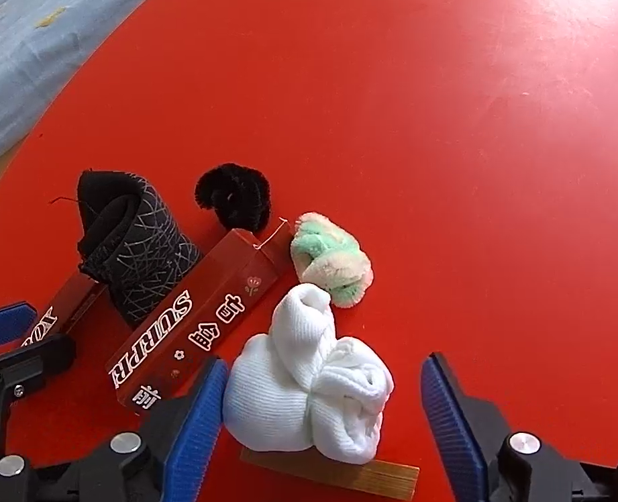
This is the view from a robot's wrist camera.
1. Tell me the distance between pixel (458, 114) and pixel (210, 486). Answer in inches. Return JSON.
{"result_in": 7.7}
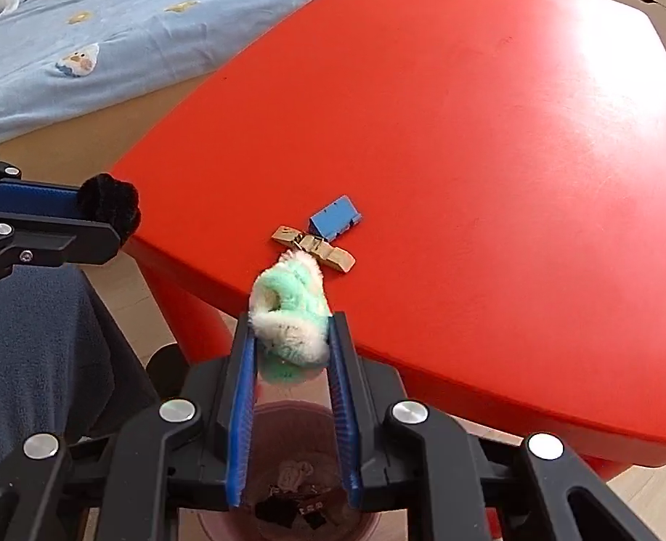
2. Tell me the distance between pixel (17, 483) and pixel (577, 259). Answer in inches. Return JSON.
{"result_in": 12.2}
